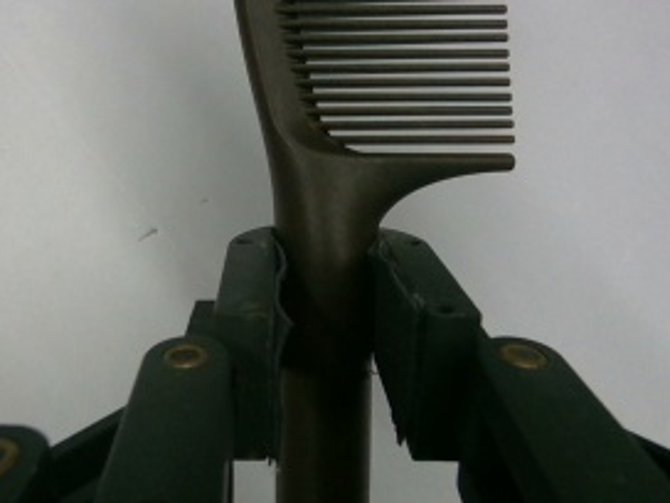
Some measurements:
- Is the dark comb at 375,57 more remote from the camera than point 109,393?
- No
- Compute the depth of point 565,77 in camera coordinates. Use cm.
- About 18.6 centimeters
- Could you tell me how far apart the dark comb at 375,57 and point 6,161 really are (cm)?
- About 11.2 centimeters
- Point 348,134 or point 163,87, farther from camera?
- Point 163,87
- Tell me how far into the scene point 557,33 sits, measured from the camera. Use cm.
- About 18.8 centimeters
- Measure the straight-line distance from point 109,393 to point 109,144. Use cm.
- About 7.1 centimeters
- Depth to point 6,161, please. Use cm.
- About 14.3 centimeters
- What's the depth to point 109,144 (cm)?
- About 15.0 centimeters
